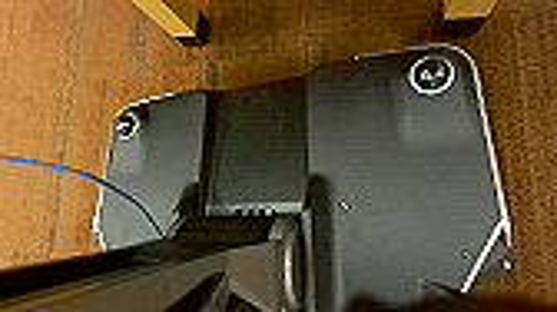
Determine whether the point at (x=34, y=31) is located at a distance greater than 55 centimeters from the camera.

yes

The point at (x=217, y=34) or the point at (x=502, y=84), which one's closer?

the point at (x=502, y=84)

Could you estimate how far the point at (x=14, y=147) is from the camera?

116 centimeters

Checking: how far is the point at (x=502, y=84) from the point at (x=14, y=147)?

158 centimeters

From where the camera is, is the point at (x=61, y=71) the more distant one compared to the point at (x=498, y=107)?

yes

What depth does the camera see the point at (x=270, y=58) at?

81 centimeters

